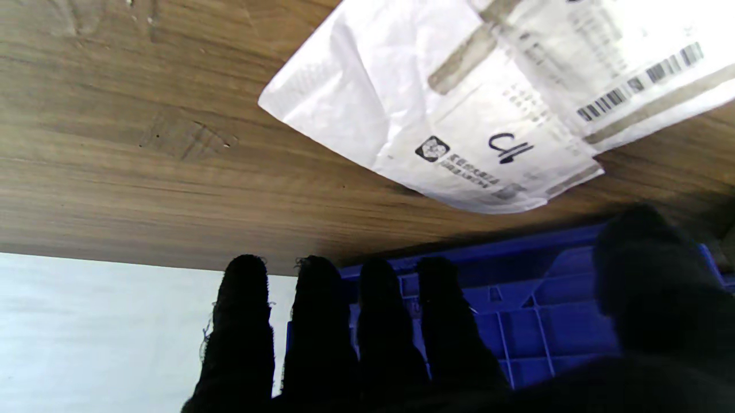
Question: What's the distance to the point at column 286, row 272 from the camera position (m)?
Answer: About 0.315 m

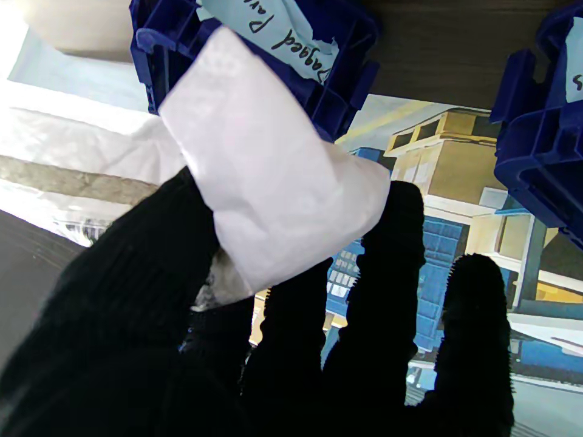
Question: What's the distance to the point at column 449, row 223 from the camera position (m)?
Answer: About 0.421 m

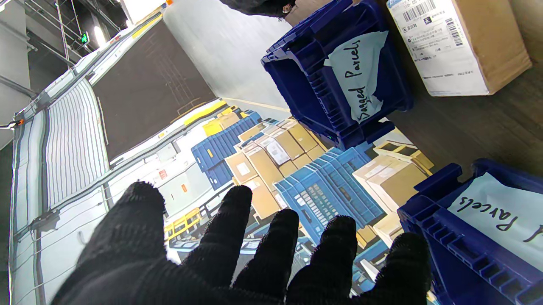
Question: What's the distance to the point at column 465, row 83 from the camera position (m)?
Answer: About 0.233 m

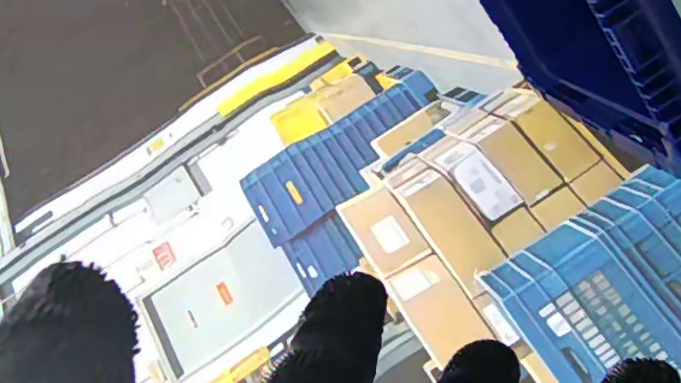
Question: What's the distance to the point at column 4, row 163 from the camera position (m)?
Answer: About 0.837 m

